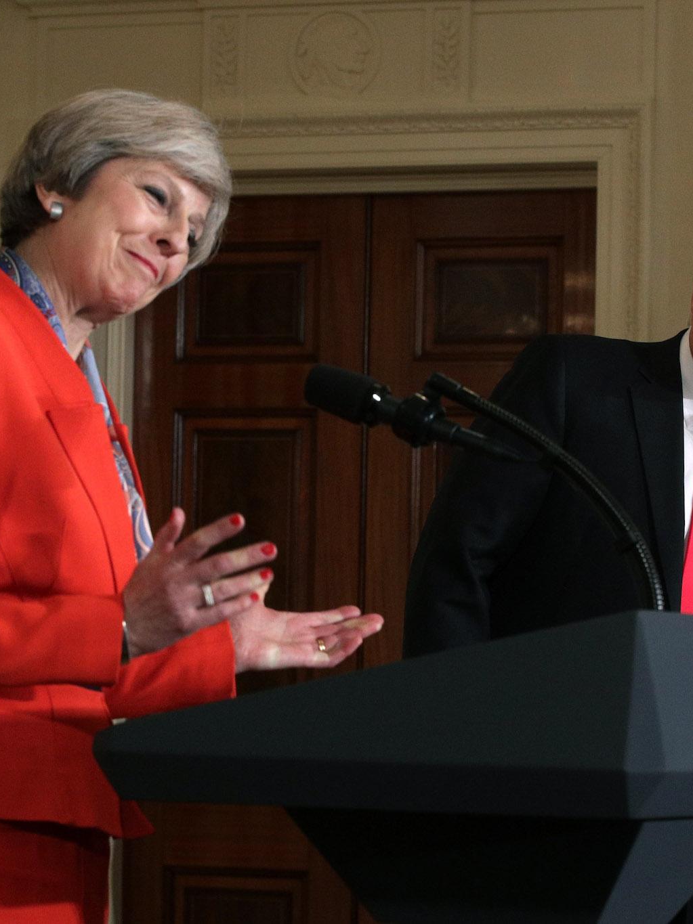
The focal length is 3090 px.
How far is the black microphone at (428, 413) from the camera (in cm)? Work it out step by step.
Edge pixels: (305, 381), (524, 457)
Physical size parallel to the image plane ≈ 20.7 cm
Size in the image = √((524 − 305)² + (457 − 381)²) = 232 px
Depth = focal length × physical size / size in the image = 3090 × 20.7 / 232 = 275.7 cm
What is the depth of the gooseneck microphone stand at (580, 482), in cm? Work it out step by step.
Edge pixels: (433, 372), (664, 594)
Physical size parallel to the image plane ≈ 29.1 cm
Size in the image = √((664 − 433)² + (594 − 372)²) = 320 px
Depth = focal length × physical size / size in the image = 3090 × 29.1 / 320 = 281.0 cm
